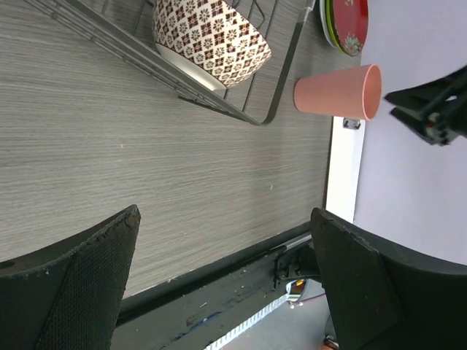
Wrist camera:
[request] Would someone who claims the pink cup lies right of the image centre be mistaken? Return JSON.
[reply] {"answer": "no"}
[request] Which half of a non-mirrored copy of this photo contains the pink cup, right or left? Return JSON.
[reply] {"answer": "right"}
